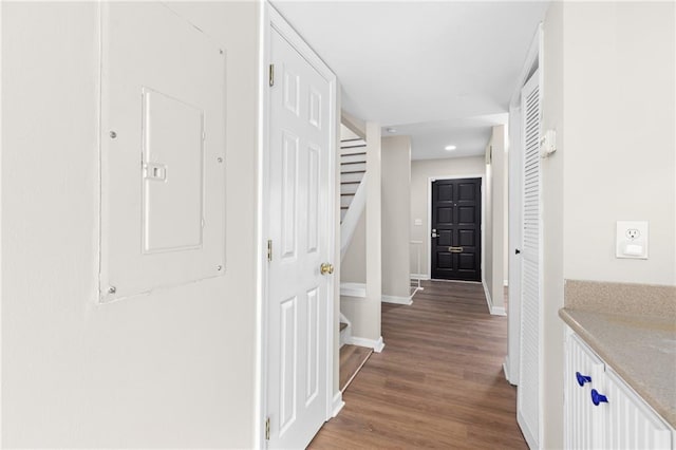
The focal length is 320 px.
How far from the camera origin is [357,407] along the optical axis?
2.19 meters

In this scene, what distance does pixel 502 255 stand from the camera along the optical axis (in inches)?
171

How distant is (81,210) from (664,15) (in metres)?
1.93

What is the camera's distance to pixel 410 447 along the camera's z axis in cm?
179

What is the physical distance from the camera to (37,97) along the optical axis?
65 centimetres

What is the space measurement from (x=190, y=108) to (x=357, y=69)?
4.44 feet

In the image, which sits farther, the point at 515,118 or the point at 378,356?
the point at 378,356

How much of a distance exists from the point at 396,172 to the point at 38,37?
4374mm

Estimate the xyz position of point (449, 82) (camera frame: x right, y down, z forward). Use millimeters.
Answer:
(778, -992, 2229)

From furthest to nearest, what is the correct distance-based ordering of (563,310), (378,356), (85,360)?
(378,356) > (563,310) > (85,360)

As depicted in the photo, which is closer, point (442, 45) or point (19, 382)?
point (19, 382)

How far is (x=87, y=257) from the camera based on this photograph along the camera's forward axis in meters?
0.74

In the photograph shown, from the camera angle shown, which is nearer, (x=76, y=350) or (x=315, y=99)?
(x=76, y=350)

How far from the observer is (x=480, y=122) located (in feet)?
13.3

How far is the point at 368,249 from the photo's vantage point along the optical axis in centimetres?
317

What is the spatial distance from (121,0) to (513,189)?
2503 millimetres

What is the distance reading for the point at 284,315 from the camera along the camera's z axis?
1561 millimetres

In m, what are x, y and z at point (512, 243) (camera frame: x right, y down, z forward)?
(1.35, 0.14, 2.46)

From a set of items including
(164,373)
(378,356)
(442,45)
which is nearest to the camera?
(164,373)

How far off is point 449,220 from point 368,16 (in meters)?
5.54

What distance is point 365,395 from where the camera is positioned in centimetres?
233

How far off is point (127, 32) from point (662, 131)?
1721 mm

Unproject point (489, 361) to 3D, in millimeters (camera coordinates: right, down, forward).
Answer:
(1360, 1227, 2865)
